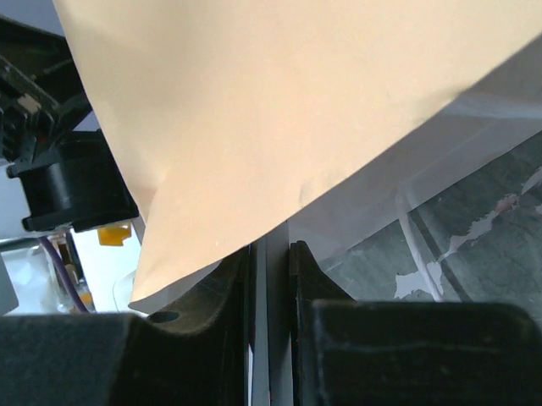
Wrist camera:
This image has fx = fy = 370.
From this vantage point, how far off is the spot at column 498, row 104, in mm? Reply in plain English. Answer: It's roughly 125 millimeters from the lens.
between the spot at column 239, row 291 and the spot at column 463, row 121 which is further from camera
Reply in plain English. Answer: My answer is the spot at column 463, row 121.
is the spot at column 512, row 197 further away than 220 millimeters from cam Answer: No.
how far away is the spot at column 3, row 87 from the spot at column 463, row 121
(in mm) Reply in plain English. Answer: Around 234 millimeters, point to point.
